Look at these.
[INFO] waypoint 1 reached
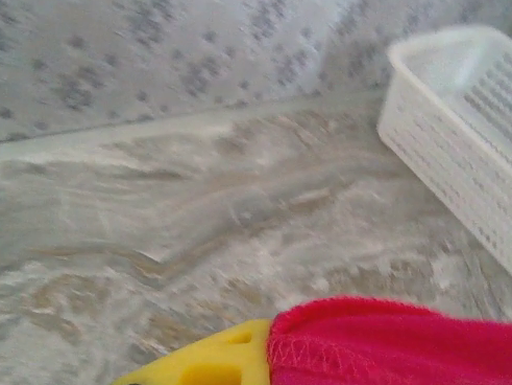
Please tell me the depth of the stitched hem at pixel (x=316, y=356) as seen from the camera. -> 7.3 centimeters
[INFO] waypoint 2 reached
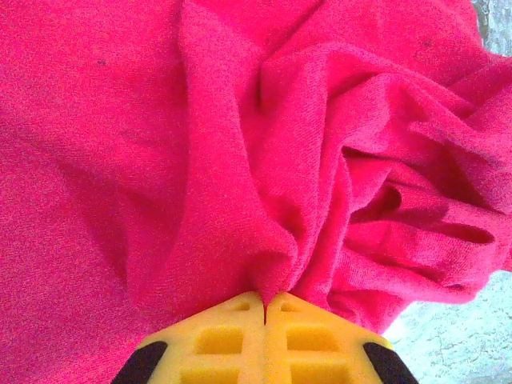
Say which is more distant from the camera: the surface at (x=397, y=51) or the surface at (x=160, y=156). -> the surface at (x=397, y=51)
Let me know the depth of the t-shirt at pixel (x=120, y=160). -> 10.1 centimeters
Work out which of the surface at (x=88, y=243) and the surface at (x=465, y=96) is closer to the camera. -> the surface at (x=88, y=243)
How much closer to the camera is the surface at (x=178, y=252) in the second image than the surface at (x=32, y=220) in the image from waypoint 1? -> 21.3 centimeters
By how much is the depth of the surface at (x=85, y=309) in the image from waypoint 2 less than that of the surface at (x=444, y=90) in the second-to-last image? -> 46.4 centimeters
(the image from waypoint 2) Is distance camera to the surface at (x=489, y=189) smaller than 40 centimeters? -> yes
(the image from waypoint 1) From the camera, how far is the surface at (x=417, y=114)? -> 41.4 centimeters
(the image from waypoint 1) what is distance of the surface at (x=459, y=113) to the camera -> 57.7 centimeters
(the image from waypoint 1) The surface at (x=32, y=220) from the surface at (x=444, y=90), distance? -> 53.2 centimeters
